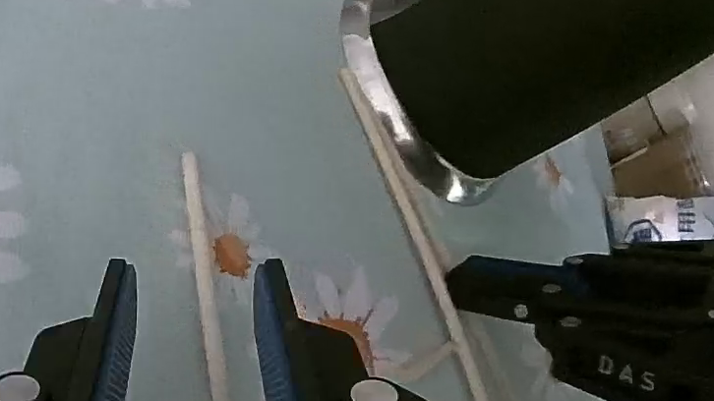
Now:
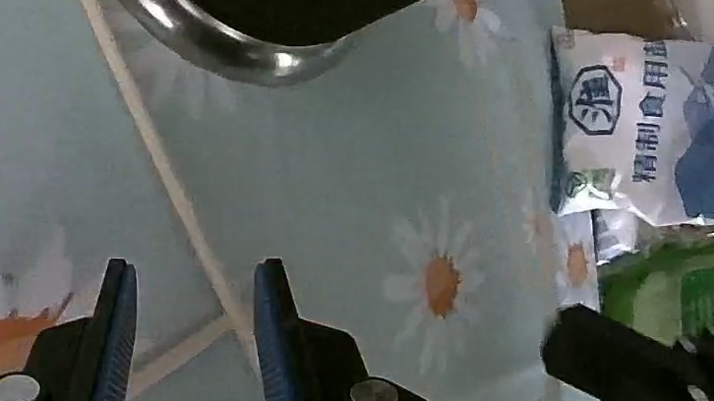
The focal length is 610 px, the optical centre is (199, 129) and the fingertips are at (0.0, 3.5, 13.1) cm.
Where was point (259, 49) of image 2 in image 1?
[451, 176]
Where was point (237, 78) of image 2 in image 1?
[439, 195]
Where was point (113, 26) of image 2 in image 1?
[385, 145]
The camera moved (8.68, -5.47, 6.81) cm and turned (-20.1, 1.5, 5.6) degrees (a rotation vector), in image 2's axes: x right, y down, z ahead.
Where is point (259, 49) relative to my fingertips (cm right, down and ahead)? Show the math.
Same point in image 1: (451, 176)
Lens distortion: too large to triangulate
Depth ≈ 17.6 cm
Right of the camera = (x − centre x) × depth ÷ focal length = (259 − 199) × 17.6 ÷ 610 = 1.7 cm
Down from the camera = (y − centre y) × depth ÷ focal length = (49 − 129) × 17.6 ÷ 610 = -2.3 cm
From the fingertips = (right, down, depth) − fingertips = (1.7, -2.3, 17.6) − (0.0, 3.5, 13.1) = (1.7, -5.8, 4.5) cm
Between the fingers? no
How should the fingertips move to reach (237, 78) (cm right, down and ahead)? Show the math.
Same point in image 1: (439, 195)
Lens distortion: too large to triangulate
Depth ≈ 17.9 cm
Right of the camera = (x − centre x) × depth ÷ focal length = (237 − 199) × 17.9 ÷ 610 = 1.1 cm
Down from the camera = (y − centre y) × depth ÷ focal length = (78 − 129) × 17.9 ÷ 610 = -1.5 cm
From the fingertips = (right, down, depth) − fingertips = (1.1, -1.5, 17.9) − (0.0, 3.5, 13.1) = (1.1, -5.0, 4.8) cm
Between the fingers? no
